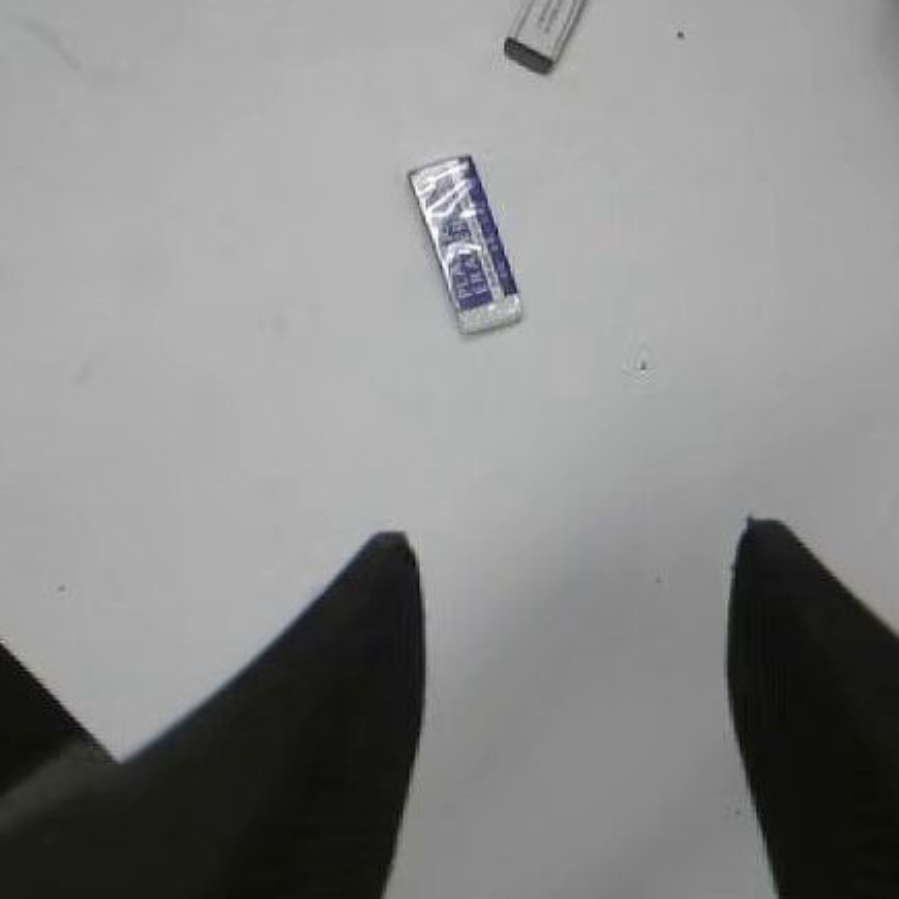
Q1. Robot, how far are your fingertips from the eraser near <468, 244>?
A. 2.0 inches B. 3.8 inches C. 7.4 inches
A1. C

